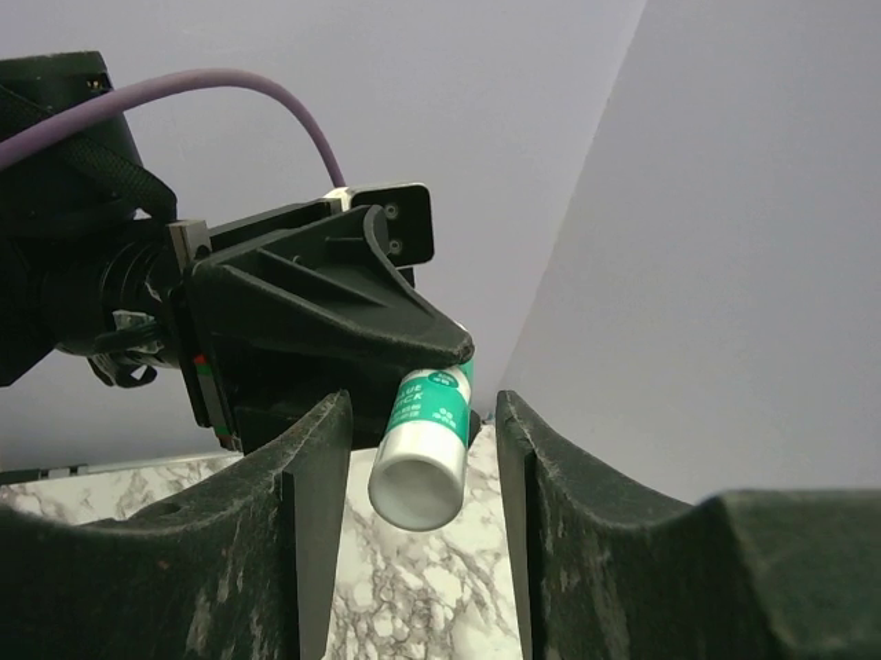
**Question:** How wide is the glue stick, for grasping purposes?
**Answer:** 1.8 cm

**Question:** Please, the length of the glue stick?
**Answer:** 3.8 cm

